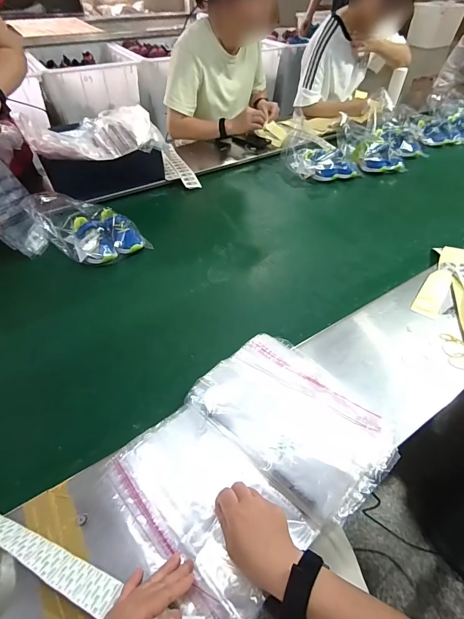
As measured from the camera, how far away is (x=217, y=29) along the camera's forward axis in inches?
45.67

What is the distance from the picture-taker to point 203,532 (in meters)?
0.418

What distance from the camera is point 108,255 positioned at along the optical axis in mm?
804

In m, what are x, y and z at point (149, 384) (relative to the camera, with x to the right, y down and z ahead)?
(-0.154, 0.141, 0.600)

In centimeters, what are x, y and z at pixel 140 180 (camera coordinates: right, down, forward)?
(-29.9, -42.0, 106.2)

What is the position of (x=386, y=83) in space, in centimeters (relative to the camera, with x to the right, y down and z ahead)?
(77.9, -113.2, 165.2)

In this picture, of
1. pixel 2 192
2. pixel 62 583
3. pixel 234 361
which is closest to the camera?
pixel 62 583

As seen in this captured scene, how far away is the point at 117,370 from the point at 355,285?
22.79 inches

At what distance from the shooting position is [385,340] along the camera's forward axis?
0.650 metres

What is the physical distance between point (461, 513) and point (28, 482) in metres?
1.350

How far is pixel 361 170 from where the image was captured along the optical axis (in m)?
1.234

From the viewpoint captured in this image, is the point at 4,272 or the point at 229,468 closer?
the point at 229,468

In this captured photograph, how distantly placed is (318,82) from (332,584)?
1.815 meters

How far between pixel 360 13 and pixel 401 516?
1.914 m

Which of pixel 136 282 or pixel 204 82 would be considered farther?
pixel 204 82

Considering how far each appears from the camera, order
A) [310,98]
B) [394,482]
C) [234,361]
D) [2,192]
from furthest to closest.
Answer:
[310,98] > [394,482] > [2,192] > [234,361]

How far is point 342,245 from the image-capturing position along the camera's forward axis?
92.3 centimetres

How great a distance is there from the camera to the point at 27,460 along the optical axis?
0.504 metres

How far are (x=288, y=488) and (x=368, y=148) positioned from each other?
1.248 m

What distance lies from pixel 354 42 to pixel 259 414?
170.2 centimetres

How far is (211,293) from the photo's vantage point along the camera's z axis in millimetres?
787

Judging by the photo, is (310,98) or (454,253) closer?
(454,253)

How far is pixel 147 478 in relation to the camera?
0.459 meters
